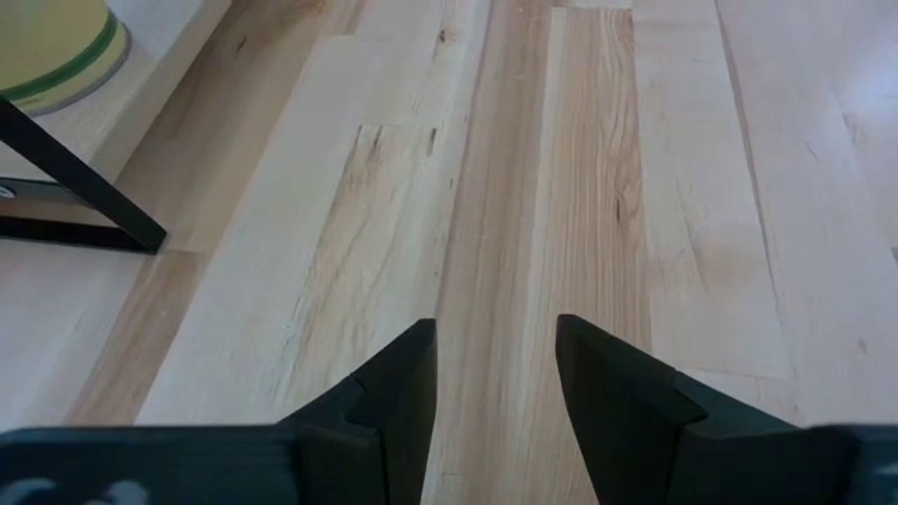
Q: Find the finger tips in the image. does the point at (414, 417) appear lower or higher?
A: lower
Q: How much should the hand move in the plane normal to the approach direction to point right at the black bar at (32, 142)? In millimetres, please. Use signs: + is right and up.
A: [-141, 41]
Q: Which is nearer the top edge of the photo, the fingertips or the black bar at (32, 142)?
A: the black bar at (32, 142)
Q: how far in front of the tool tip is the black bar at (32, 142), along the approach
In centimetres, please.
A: 4.7
